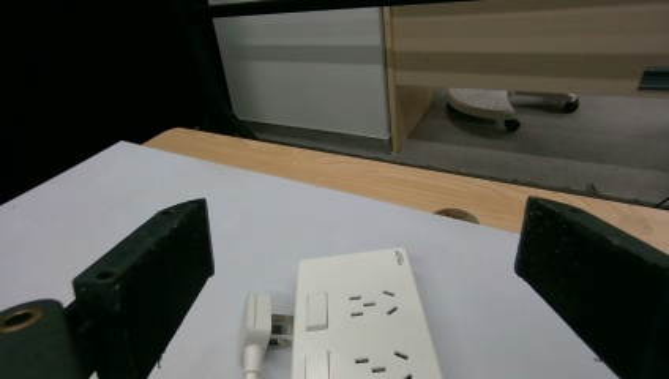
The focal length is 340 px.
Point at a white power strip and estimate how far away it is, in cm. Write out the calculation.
Pixel: (360, 338)
Endpoints: (295, 313), (423, 313)
Size in pixels = 423 - 295 = 128 px
True size ≈ 8.5 cm
Depth = focal length × true size / size in pixels = 340 × 8.5 / 128 = 22.6 cm
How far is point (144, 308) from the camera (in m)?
0.066
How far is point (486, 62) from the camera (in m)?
1.252
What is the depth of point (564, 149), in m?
1.464
